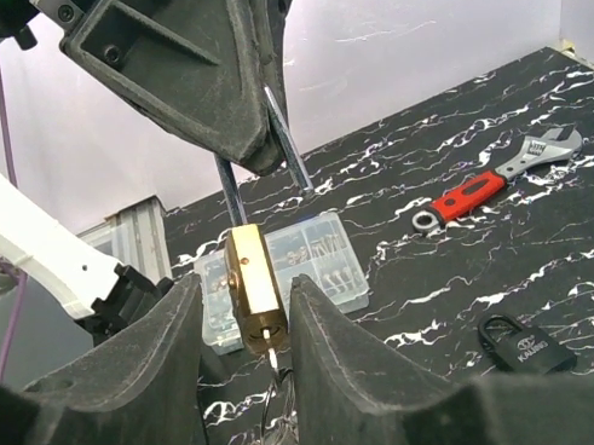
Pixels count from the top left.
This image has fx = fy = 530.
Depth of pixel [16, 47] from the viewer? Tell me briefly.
Estimated at 66.6 cm.
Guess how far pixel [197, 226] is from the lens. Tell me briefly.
About 80.9 cm.
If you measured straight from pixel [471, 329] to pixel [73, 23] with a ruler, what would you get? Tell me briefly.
Straight line: 51.2 cm.
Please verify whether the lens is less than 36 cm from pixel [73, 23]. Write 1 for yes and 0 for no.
1
